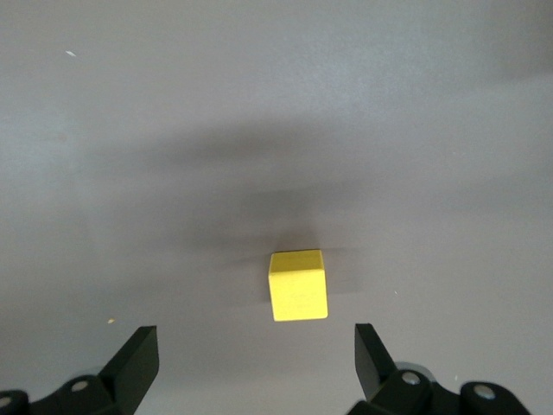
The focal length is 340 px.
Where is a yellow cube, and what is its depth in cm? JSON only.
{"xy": [296, 271], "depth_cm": 29.8}
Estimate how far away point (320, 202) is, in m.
0.327
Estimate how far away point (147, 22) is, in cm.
29.1
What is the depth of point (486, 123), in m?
0.298
